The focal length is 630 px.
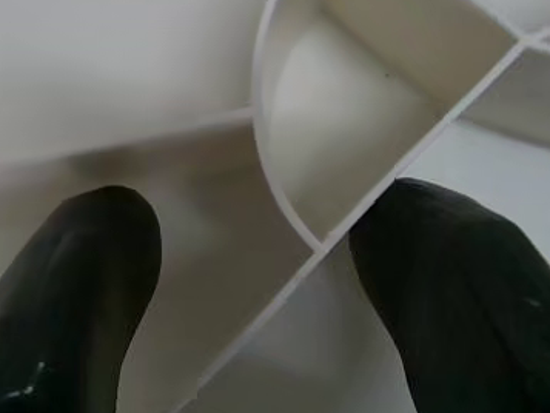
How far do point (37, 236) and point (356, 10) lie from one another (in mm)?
69

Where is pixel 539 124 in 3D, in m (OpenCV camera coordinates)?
(0.044, -0.014, 0.108)

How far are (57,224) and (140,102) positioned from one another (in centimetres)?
3.9

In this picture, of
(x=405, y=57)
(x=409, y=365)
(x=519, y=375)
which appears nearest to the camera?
(x=519, y=375)

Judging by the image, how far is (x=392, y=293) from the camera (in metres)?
0.09

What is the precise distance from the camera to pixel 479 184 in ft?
0.37

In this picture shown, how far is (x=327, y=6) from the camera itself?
11.7cm

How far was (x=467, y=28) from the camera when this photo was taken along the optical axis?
0.10m

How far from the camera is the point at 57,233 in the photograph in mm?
76

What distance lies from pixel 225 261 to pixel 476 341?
4.6 centimetres

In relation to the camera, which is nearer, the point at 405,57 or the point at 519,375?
the point at 519,375

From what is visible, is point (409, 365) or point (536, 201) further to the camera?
point (536, 201)

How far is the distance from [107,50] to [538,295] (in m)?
0.09

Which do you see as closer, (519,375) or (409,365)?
(519,375)

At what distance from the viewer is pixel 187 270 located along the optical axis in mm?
102

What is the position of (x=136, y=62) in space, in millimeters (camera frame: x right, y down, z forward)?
(-26, -27, 115)

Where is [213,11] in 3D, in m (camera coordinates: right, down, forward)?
(-0.012, -0.037, 0.117)

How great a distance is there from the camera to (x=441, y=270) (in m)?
0.07

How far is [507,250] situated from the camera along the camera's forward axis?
72mm

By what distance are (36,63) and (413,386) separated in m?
0.09

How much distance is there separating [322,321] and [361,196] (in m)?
0.02

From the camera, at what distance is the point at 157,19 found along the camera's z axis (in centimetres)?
11.8

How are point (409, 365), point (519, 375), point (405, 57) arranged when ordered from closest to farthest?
point (519, 375) < point (409, 365) < point (405, 57)
